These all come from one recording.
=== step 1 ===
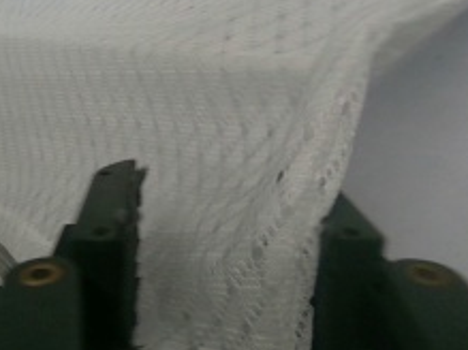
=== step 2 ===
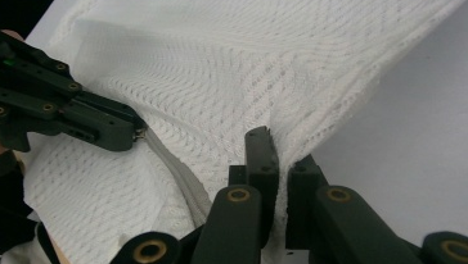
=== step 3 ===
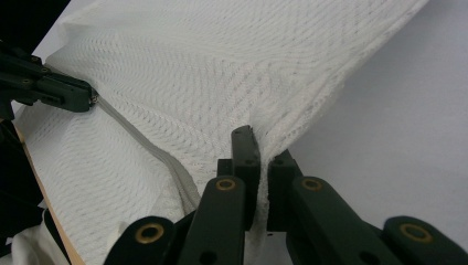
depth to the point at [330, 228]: 53 mm
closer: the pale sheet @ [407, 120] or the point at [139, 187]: The pale sheet @ [407, 120]
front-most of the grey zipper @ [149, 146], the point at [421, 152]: The point at [421, 152]
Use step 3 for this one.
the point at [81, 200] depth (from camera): 176 mm
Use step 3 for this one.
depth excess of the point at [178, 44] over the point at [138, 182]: 28 mm
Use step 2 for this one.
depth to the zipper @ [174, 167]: 158 mm
